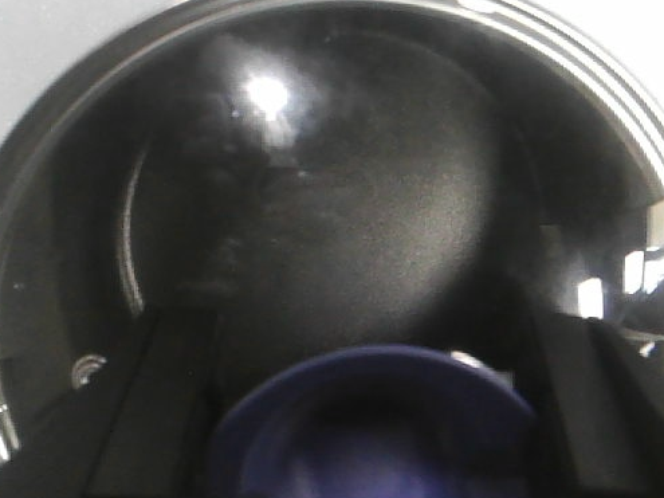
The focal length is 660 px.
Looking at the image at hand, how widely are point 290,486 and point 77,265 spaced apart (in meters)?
0.110

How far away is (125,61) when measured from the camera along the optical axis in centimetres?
17.7

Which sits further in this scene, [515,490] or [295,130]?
[295,130]

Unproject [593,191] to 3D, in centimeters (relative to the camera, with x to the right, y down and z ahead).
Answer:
(8.6, -1.9, 21.1)

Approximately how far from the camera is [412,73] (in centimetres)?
20.4

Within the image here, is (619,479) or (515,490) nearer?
(619,479)

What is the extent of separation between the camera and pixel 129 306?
0.202 m

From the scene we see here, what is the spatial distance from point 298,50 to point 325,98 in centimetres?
1.7

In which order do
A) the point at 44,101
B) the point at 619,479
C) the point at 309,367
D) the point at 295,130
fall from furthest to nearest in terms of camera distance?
the point at 295,130
the point at 44,101
the point at 309,367
the point at 619,479

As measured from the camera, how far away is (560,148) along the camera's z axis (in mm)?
210

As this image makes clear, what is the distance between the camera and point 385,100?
207 millimetres

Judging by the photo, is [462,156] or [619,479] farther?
[462,156]

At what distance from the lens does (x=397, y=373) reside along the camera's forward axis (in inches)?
4.30

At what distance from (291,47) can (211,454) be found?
0.428 feet

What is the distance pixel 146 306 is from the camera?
8.07 inches

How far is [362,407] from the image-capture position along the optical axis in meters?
0.116

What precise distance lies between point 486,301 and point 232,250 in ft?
0.269

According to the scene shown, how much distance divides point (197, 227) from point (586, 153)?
126 millimetres

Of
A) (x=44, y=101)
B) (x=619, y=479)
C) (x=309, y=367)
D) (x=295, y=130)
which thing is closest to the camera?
(x=619, y=479)

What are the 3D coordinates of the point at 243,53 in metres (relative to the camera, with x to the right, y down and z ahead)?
(-0.026, -0.058, 0.193)

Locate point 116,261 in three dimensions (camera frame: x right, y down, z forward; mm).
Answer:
(-63, 3, 199)

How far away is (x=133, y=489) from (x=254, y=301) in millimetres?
131

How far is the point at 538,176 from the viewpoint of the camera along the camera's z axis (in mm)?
215
